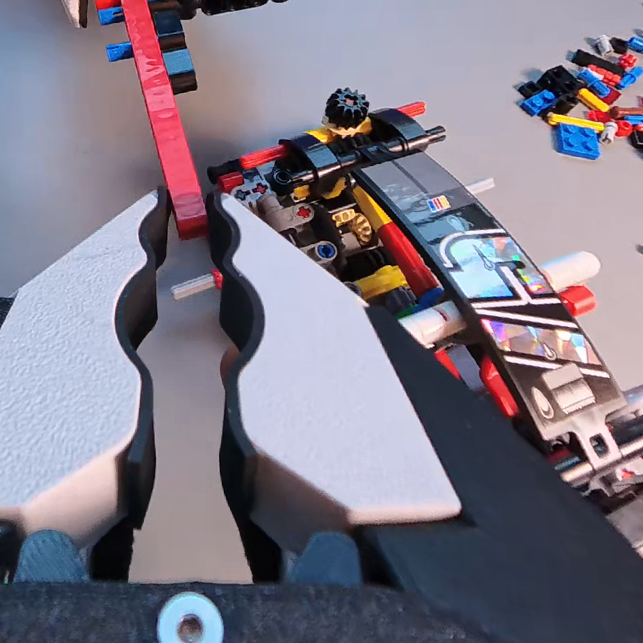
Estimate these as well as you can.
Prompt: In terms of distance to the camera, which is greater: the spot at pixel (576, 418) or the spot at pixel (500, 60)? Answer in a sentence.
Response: Of the spot at pixel (576, 418) and the spot at pixel (500, 60), the one sitting further away is the spot at pixel (500, 60).

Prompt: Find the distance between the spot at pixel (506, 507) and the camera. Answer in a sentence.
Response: The distance from the camera to the spot at pixel (506, 507) comes out to 7.4 cm.

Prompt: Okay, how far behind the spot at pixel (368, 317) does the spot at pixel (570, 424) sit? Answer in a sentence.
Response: The front-to-back separation from the spot at pixel (368, 317) back to the spot at pixel (570, 424) is 4.2 cm.

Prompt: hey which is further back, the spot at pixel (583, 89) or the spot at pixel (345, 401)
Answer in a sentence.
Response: As for the spot at pixel (583, 89) and the spot at pixel (345, 401), the farther away is the spot at pixel (583, 89).

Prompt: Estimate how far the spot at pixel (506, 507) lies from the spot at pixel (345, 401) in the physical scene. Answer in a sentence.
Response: The actual distance between the spot at pixel (345, 401) and the spot at pixel (506, 507) is close to 2.2 cm.

